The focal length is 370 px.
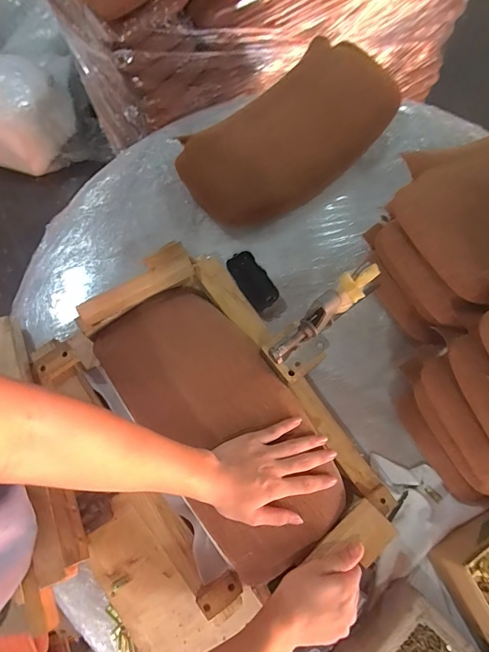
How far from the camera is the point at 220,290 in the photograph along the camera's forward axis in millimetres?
613

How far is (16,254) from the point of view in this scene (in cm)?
156.1

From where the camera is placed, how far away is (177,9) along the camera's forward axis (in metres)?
0.759

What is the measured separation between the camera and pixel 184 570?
0.487 m

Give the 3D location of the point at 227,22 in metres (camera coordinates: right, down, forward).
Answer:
(-0.035, -0.622, 0.813)

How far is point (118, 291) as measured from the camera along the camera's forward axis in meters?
0.567

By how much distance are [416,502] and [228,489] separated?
32.4cm

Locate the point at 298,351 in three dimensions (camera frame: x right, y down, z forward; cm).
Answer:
(7.7, 3.8, 52.1)

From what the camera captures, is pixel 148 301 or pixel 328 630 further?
pixel 148 301

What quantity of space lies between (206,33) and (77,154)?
100.9 centimetres

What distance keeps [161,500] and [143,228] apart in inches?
18.78

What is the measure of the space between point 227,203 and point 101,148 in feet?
3.738

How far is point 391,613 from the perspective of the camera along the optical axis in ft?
1.560

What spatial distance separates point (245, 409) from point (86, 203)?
0.510 metres

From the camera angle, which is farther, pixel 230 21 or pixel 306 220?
pixel 230 21

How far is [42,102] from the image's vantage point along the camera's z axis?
141.4 centimetres

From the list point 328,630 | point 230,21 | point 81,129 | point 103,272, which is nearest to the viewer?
point 328,630

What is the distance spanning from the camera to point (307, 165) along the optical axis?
731 mm

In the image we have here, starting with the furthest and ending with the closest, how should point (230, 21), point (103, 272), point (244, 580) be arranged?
point (230, 21), point (103, 272), point (244, 580)

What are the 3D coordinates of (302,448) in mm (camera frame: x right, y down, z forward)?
(78, 166, 486)

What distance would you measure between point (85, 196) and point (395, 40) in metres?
0.945

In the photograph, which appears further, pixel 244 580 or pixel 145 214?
pixel 145 214

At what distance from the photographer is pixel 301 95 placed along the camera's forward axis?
0.712m
